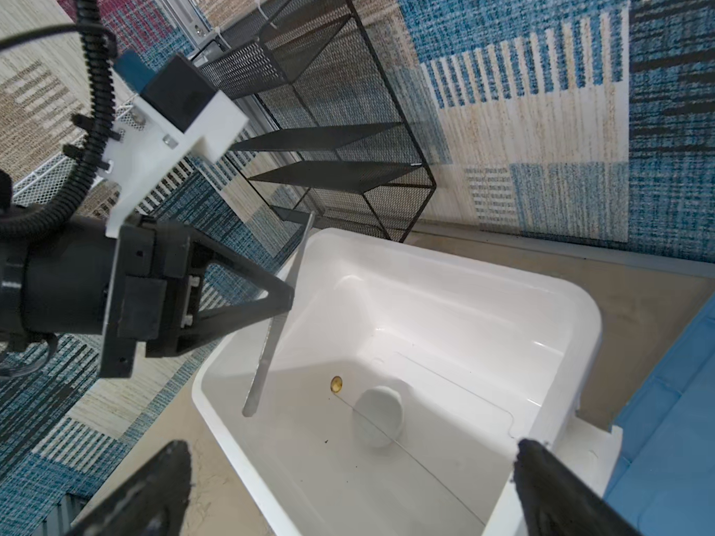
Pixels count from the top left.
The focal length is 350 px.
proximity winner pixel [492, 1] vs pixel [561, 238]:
pixel [492, 1]
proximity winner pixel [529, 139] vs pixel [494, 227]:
pixel [529, 139]
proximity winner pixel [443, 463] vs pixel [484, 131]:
pixel [443, 463]
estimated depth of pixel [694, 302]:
356 mm
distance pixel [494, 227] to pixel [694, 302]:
255 mm
